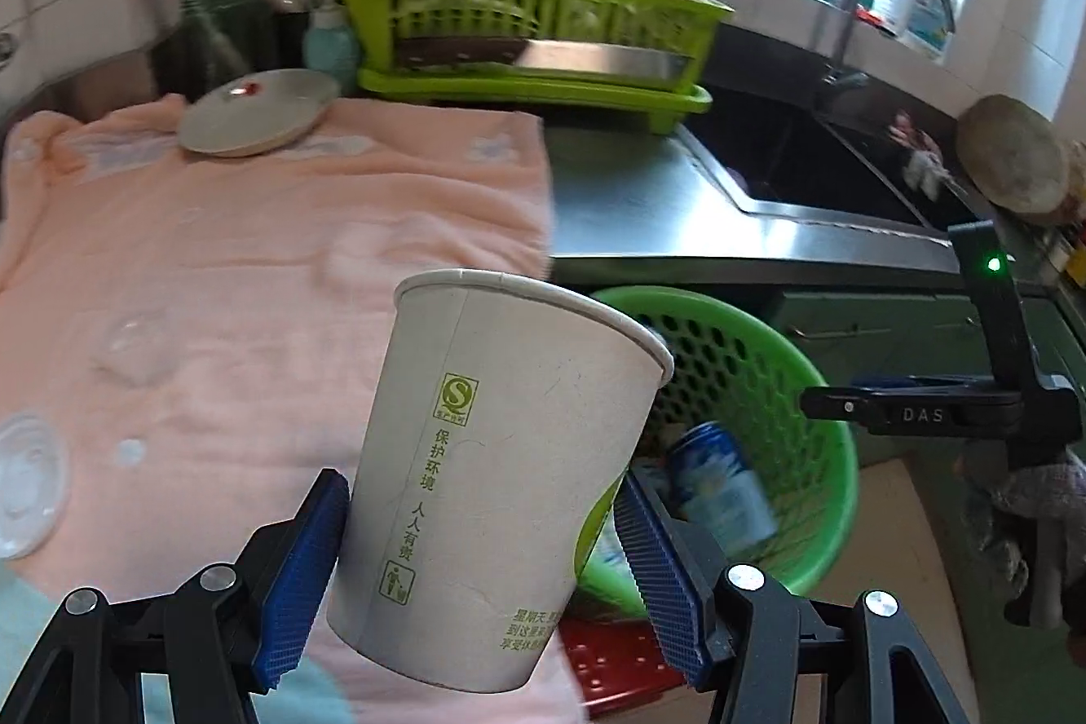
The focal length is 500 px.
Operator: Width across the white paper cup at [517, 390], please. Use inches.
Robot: 2.1 inches
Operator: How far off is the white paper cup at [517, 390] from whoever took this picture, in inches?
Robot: 3.7 inches
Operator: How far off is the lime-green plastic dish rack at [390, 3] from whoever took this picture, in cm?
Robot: 38.4 centimetres
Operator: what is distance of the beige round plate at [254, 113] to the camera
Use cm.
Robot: 47.9 centimetres
